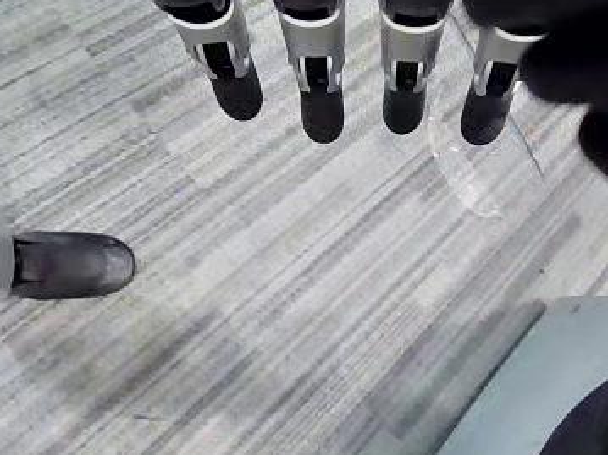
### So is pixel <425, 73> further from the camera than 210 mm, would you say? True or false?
false

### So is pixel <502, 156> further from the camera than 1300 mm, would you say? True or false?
false

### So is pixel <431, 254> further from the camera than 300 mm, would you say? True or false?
true

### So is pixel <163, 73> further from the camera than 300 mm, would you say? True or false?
true

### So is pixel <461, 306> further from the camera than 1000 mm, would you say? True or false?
false

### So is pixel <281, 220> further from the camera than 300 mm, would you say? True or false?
true

